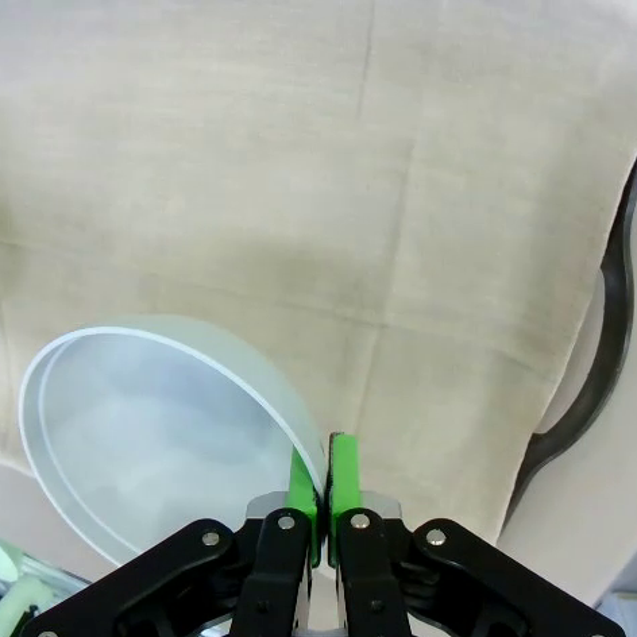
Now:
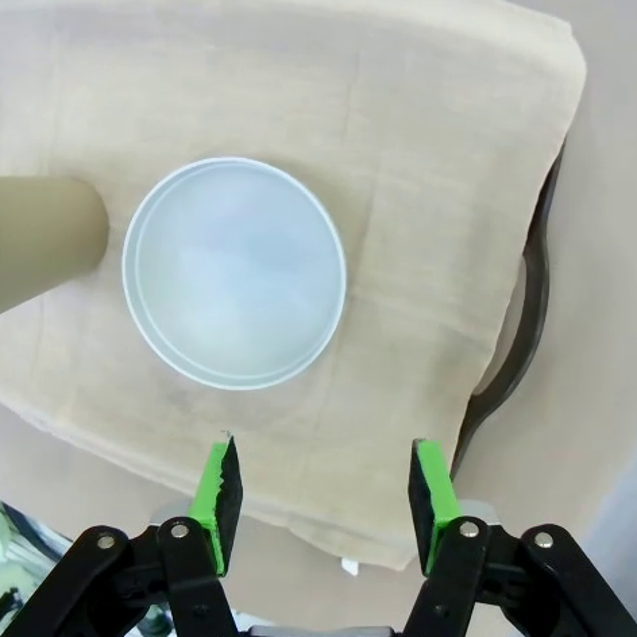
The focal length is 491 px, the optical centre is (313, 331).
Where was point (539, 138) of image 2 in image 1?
[623, 112]
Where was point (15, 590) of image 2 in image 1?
[35, 608]
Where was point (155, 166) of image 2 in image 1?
[111, 171]
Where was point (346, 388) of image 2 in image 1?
[379, 429]
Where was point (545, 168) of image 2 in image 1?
[631, 156]
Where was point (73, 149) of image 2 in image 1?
[9, 158]
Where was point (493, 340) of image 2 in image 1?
[560, 369]
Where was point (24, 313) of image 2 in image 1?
out of view
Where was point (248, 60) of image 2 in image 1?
[219, 17]
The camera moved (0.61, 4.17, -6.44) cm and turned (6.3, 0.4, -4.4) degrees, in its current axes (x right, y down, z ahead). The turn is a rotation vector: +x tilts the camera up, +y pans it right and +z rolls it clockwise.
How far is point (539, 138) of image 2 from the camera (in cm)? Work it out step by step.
Match in image 1: (623, 112)
Lens distortion: too large to triangulate
Depth ≈ 22.0 cm
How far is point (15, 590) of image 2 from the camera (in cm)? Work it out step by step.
Match in image 1: (35, 608)
Lens distortion: too large to triangulate
Depth ≈ 58.6 cm
